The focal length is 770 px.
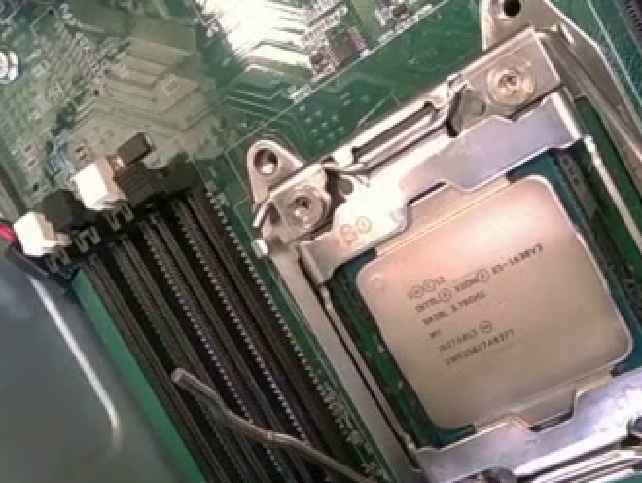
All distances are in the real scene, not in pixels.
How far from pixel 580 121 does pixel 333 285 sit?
5.8 centimetres

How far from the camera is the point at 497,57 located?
141 millimetres

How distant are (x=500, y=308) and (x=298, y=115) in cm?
5.7

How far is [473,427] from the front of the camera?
0.15 meters

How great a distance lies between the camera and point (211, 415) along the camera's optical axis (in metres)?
0.18

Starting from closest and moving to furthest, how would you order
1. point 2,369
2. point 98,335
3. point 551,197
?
point 551,197
point 2,369
point 98,335

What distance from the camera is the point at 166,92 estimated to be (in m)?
0.17

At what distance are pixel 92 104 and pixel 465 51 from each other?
0.281 ft

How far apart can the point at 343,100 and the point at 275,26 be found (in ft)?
0.07

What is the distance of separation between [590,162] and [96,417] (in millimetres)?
124

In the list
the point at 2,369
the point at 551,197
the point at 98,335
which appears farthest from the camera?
the point at 98,335

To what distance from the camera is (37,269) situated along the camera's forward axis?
7.08 inches

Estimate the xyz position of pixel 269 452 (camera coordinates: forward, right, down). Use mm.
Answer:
(178, -12, 50)

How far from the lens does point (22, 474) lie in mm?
156

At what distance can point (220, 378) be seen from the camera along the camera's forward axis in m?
0.18

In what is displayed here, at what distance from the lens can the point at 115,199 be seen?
0.537 ft

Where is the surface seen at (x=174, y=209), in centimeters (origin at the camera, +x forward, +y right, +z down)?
(17.6, -3.3, -0.7)

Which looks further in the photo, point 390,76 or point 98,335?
point 98,335

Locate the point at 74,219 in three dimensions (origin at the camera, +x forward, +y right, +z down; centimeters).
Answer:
(16.5, -5.2, -0.4)

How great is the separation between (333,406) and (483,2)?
89 mm

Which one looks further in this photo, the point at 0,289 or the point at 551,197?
the point at 0,289

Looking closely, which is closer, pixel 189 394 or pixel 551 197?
pixel 551 197

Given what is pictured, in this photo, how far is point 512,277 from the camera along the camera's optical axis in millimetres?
144
